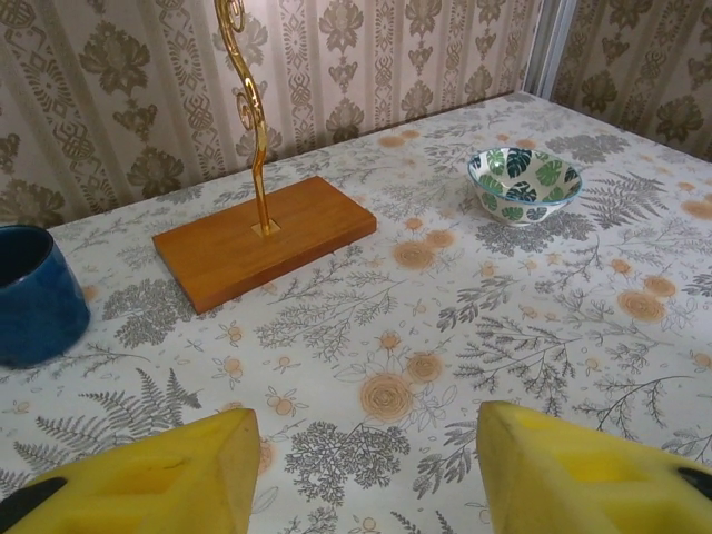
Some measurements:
Q: Does the point at (x=55, y=255) fall at a range of less than 70 centimetres from the camera?
A: Yes.
Q: What is the depth value of the point at (x=674, y=293)? In centimeters, please. Tell me briefly.
A: 41.5 centimetres.
Q: Is the point at (x=385, y=272) set back farther from the camera than the point at (x=309, y=168)?
A: No.
Q: Depth-wise, the point at (x=445, y=165) or the point at (x=42, y=52): which comes first? Tell me briefly.
A: The nearer one is the point at (x=42, y=52).
